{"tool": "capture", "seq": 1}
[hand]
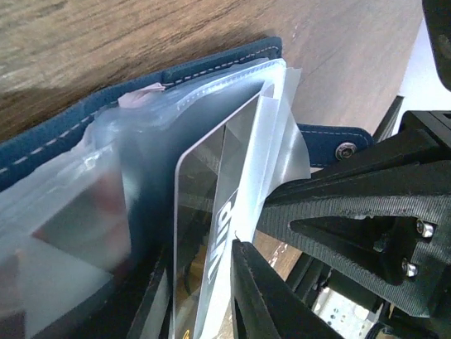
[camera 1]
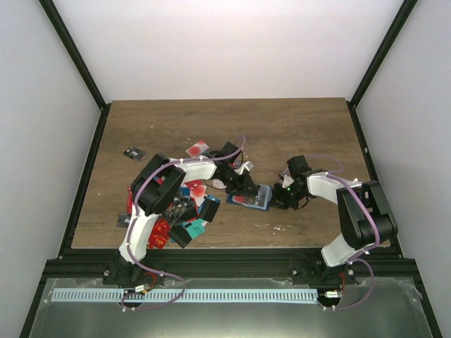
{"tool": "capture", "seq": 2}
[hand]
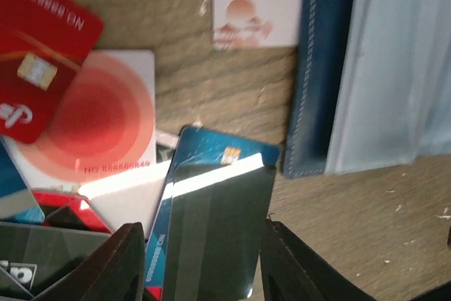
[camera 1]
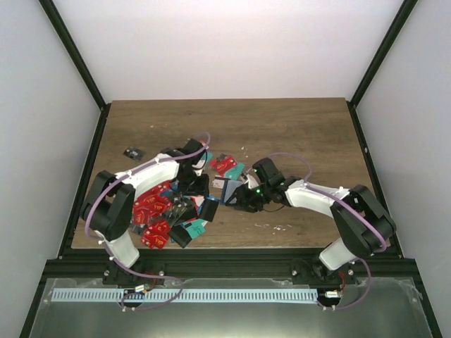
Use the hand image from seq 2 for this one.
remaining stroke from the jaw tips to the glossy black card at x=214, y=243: 5 cm
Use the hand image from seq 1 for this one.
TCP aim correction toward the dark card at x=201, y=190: 0 cm left, 2 cm up
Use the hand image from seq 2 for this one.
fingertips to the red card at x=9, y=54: 7 cm left, 5 cm up, 3 cm forward
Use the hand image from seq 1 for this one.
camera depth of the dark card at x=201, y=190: 9 cm
